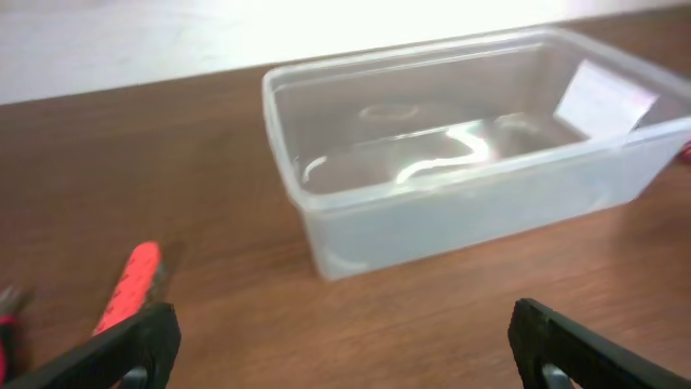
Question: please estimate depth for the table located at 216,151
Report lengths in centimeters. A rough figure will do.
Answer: 40

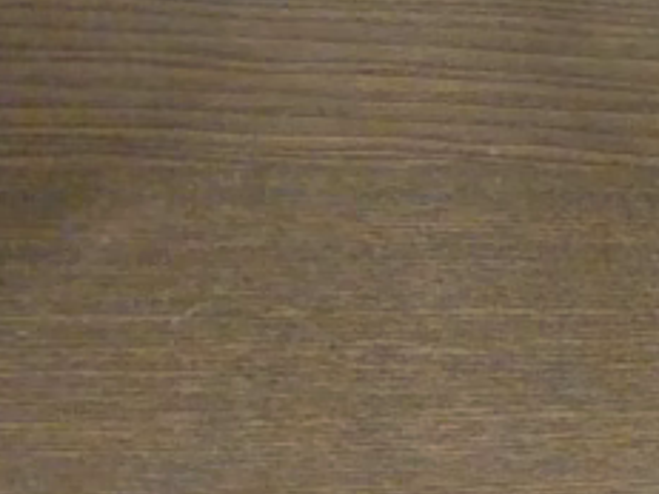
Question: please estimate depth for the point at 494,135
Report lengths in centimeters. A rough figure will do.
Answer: 28

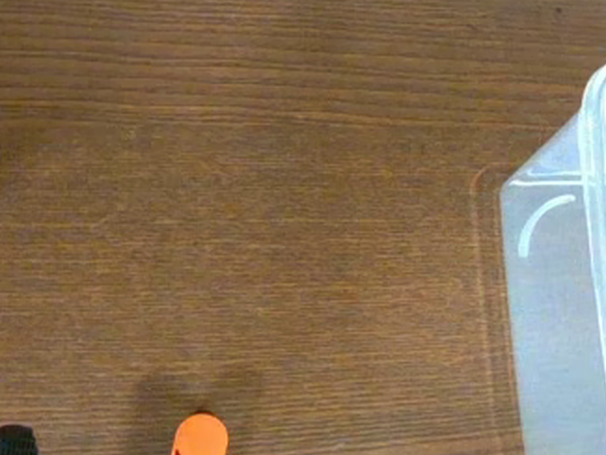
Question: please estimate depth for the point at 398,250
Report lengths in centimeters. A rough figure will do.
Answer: 26

